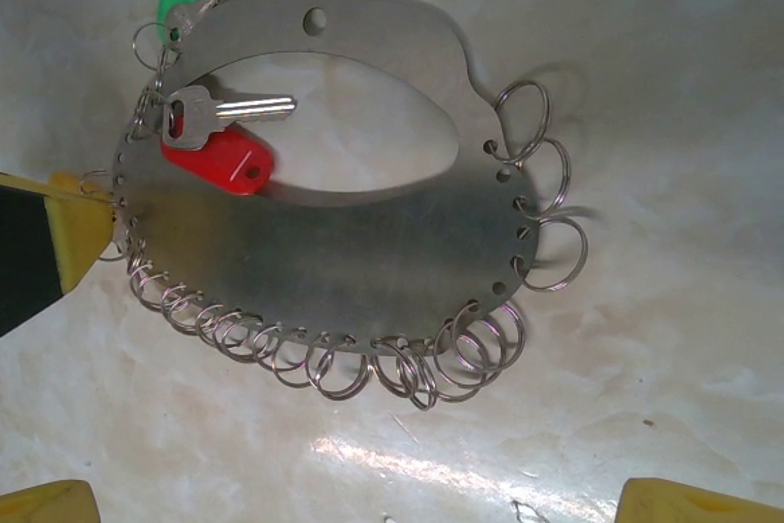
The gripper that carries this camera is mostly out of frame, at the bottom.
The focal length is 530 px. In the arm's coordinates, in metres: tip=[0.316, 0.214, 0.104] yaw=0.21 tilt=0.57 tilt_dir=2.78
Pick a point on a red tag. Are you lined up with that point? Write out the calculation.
Red tag: at (234, 162)
Where the gripper would land: (489, 372)
Offset right in the image ~ -0.093 m
Offset up in the image ~ 0.072 m
Image right, in the arm's axes = (cos(yaw), sin(yaw)) = (cos(0.21), sin(0.21)) = (0.978, 0.208)
Image up, in the arm's axes = (-sin(yaw), cos(yaw)) = (-0.208, 0.978)
Move = offset right * image right + offset up * image up = -0.093 * (0.978, 0.208) + 0.072 * (-0.208, 0.978) = (-0.106, 0.051) m
New position = tip + move = (0.316, 0.214) + (-0.106, 0.051) = (0.210, 0.265) m
Distance to move = sqrt((-0.106)**2 + 0.051**2) = 0.118 m
Lined up (within 0.02 m)? 0.118 >= 0.02, so no
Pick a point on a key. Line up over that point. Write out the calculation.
Key: at (195, 117)
Where the gripper would land: (489, 372)
Offset right in the image ~ -0.111 m
Offset up in the image ~ 0.089 m
Image right, in the arm's axes = (cos(yaw), sin(yaw)) = (cos(0.21), sin(0.21)) = (0.978, 0.208)
Image up, in the arm's axes = (-sin(yaw), cos(yaw)) = (-0.208, 0.978)
Move = offset right * image right + offset up * image up = -0.111 * (0.978, 0.208) + 0.089 * (-0.208, 0.978) = (-0.127, 0.064) m
New position = tip + move = (0.316, 0.214) + (-0.127, 0.064) = (0.189, 0.278) m
Distance to move = sqrt((-0.127)**2 + 0.064**2) = 0.142 m
Lined up already (within 0.02 m)? 0.142 >= 0.02, so no
